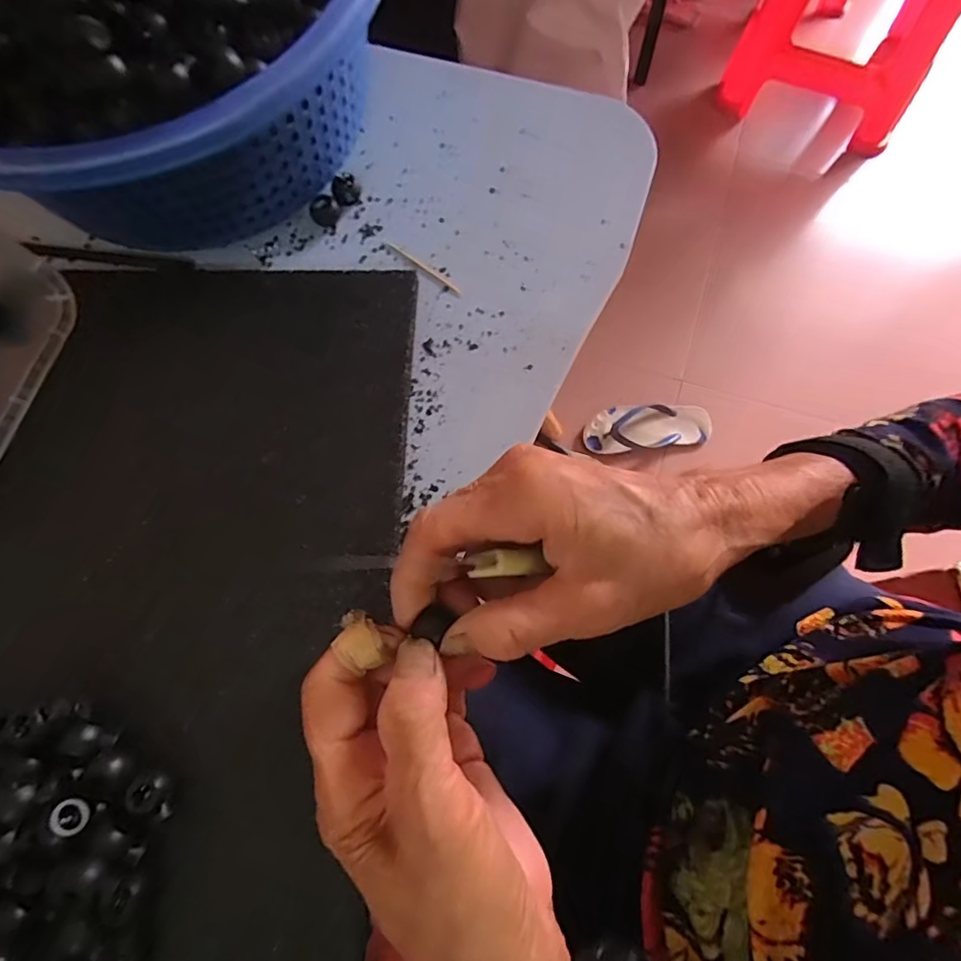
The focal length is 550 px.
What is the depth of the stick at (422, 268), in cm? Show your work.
Edge pixels: (387, 242), (461, 294)
Physical size ≈ 5.4 cm
Apparent size = √((461 - 387)² + (294 - 242)²) = 90 px
Distance from the camera = focal length · physical size / apparent size = 550 · 5.4 / 90 = 33.0 cm
